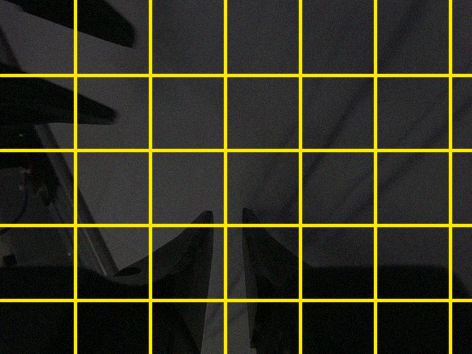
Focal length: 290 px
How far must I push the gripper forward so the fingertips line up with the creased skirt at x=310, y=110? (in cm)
3.0cm
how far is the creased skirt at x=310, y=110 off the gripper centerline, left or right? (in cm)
3.9cm right
